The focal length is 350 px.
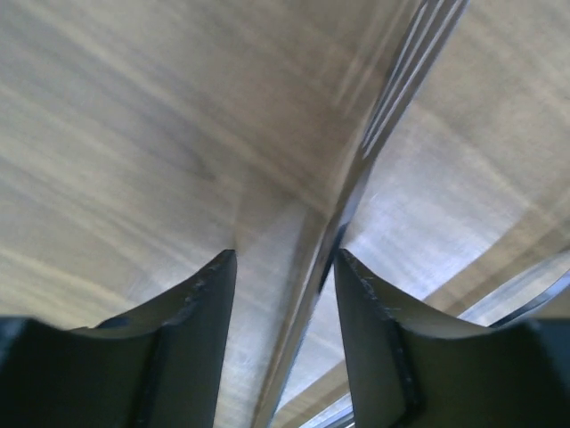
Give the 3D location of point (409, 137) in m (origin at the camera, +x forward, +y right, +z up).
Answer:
(0.133, 0.046, 0.030)

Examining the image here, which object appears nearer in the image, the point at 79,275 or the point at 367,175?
the point at 367,175

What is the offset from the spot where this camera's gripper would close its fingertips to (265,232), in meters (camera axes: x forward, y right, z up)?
(0.002, -0.008, 0.011)

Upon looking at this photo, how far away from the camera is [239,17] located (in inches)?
4.52

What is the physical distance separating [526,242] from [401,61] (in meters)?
0.099

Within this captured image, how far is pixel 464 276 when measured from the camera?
16.2 centimetres

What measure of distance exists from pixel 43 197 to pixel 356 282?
0.133 meters

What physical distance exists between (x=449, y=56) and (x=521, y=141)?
0.148 ft

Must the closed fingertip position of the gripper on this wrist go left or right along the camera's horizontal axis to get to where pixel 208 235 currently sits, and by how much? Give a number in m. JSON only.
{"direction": "left", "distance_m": 0.033}

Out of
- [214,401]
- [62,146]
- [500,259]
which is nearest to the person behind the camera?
[214,401]

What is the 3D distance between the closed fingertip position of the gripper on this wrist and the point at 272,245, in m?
0.009

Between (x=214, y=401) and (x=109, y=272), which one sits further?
(x=109, y=272)

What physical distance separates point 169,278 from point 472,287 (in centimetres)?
14.4

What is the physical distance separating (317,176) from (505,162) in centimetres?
7.5

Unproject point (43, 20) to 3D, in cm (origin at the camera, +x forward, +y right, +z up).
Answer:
(11.5, -8.2, 6.6)

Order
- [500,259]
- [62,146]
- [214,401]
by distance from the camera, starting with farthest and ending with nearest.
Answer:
[500,259] → [62,146] → [214,401]

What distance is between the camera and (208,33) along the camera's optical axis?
0.117m

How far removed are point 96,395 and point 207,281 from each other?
2.25 inches

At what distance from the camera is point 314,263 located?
15.9cm

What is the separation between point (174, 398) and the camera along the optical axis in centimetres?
7.0

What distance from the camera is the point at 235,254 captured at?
14.6 cm

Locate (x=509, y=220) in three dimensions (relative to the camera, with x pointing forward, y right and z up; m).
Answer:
(0.149, 0.096, -0.002)

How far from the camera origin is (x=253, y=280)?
0.164 meters

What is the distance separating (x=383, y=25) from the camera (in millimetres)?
116

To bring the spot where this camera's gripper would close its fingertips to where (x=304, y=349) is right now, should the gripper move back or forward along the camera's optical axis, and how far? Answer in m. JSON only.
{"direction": "forward", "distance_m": 0.034}

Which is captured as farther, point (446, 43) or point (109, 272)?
point (109, 272)

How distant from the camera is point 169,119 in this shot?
13.0cm
